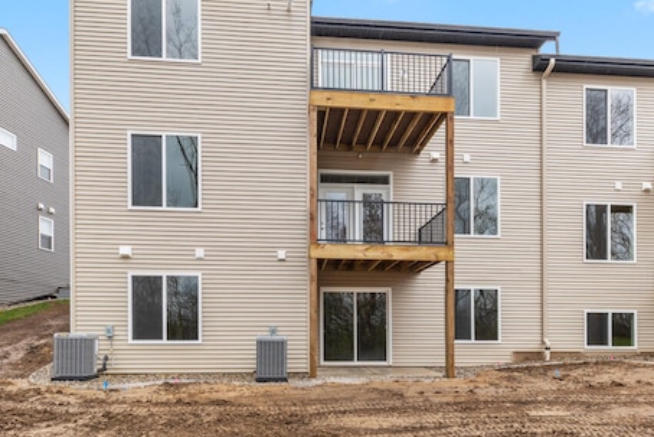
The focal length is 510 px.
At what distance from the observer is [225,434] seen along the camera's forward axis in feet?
20.9

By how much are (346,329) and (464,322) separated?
9.46 feet

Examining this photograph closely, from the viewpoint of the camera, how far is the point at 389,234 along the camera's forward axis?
39.0 ft

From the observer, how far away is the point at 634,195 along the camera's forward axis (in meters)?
13.2

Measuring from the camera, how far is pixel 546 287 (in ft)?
41.2

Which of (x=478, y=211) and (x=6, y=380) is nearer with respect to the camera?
(x=6, y=380)

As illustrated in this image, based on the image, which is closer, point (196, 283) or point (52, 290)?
point (196, 283)

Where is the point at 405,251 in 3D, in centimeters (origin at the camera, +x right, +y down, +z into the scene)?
(153, 64, 1004)

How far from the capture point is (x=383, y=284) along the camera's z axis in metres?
11.8

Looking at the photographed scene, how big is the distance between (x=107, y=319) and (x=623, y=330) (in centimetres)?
1205

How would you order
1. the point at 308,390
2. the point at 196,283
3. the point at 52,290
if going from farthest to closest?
1. the point at 52,290
2. the point at 196,283
3. the point at 308,390

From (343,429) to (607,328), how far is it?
9163 mm

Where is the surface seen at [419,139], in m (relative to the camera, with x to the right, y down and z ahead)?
(2.09, -1.80, 11.57)

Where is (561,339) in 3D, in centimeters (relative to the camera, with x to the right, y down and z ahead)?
(567, 292, 1260)

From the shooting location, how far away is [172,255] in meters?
10.5

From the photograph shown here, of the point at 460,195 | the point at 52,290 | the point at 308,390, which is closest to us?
the point at 308,390

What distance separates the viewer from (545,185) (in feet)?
41.6

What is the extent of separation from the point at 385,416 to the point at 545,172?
815cm

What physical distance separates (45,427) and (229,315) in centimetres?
427

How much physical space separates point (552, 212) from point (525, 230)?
2.81ft

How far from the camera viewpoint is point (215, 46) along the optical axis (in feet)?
35.2

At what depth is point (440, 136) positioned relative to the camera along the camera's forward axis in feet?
40.5

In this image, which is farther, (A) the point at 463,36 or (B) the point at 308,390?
(A) the point at 463,36
